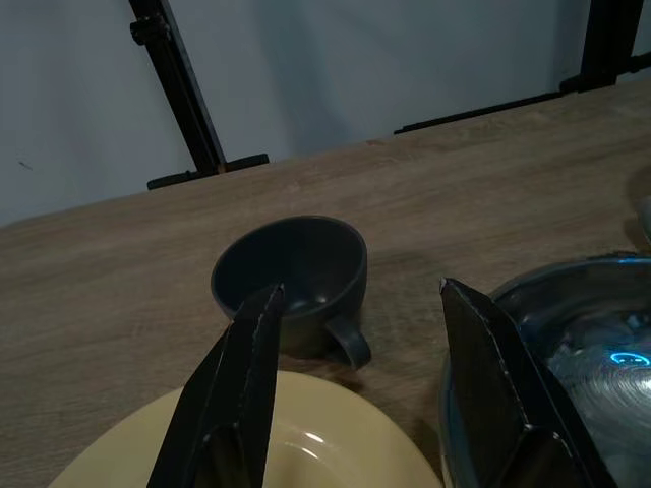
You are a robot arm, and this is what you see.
Input: Is there a dark mug in this image?
Output: Yes.
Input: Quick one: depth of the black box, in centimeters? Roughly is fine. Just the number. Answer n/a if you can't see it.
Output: n/a
